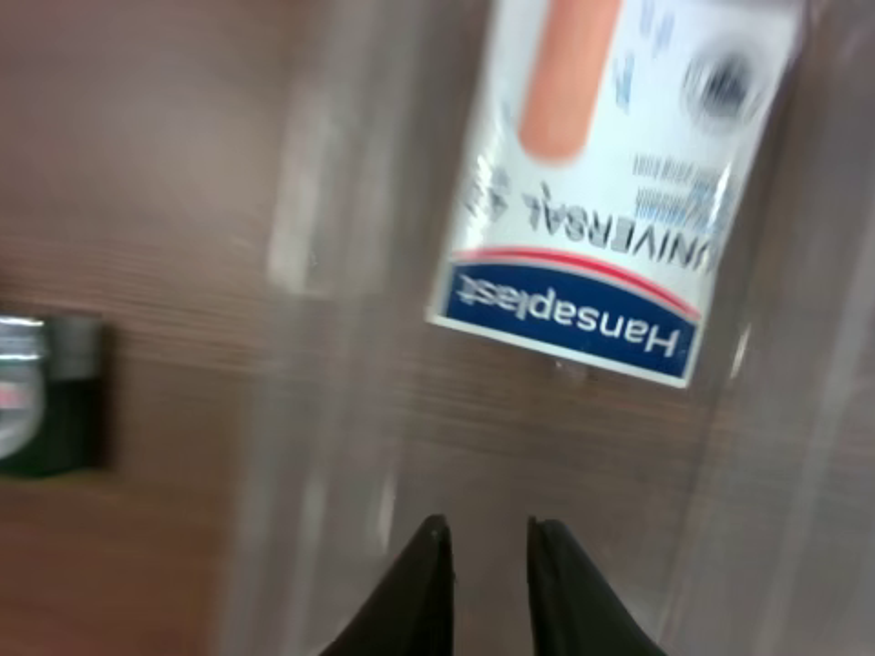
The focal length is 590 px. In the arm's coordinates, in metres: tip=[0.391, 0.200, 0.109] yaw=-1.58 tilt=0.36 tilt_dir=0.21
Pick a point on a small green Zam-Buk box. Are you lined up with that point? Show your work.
Small green Zam-Buk box: at (13, 365)
Where the gripper would land: (533, 395)
Error right in the picture ≈ -0.185 m
Error up in the picture ≈ 0.011 m
Picture right, in the arm's axes = (cos(yaw), sin(yaw)) = (cos(-1.58), sin(-1.58)) = (-0.009, -1.000)
Picture up, in the arm's axes = (-sin(yaw), cos(yaw)) = (1.000, -0.009)
Move = error right × picture right + error up × picture up = -0.185 × (-0.009, -1.000) + 0.011 × (1.000, -0.009) = (0.013, 0.185) m
New position = tip + move = (0.391, 0.200) + (0.013, 0.185) = (0.404, 0.385) m
Length of the move = √(0.013² + 0.185²) = 0.185 m
Lined up (within 0.02 m)? 0.185 ≥ 0.02, so no
